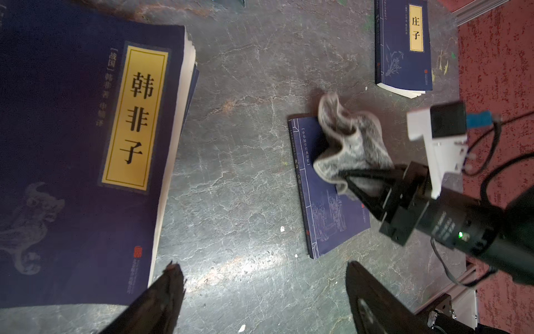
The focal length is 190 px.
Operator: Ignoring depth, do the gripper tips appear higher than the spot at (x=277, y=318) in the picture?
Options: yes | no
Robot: yes
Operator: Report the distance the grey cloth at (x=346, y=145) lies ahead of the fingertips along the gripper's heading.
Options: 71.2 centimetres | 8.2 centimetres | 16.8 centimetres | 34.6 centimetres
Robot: 16.8 centimetres
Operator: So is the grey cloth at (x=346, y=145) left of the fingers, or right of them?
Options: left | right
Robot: right
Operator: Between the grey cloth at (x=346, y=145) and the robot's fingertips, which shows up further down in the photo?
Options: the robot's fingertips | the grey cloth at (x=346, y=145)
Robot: the robot's fingertips
